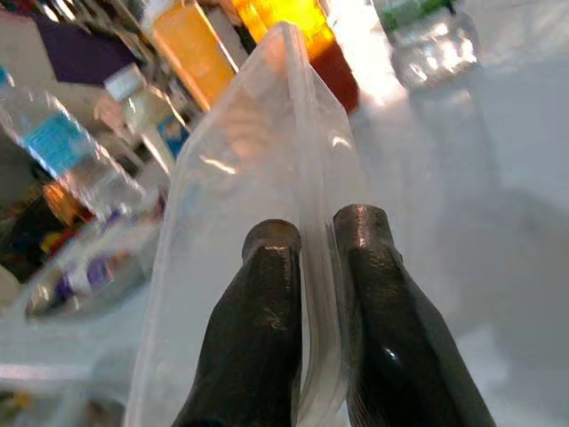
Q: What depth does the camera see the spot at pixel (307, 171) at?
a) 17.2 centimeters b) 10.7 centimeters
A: b
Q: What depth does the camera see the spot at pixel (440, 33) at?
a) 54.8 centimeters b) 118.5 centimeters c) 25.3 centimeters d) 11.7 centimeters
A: c
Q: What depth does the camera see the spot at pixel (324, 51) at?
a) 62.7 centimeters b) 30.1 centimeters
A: b
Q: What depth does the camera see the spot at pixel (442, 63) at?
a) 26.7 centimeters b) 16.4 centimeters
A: a
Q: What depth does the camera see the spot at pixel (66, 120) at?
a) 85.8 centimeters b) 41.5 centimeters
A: b
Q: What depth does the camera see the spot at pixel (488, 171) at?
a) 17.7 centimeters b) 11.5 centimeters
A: a
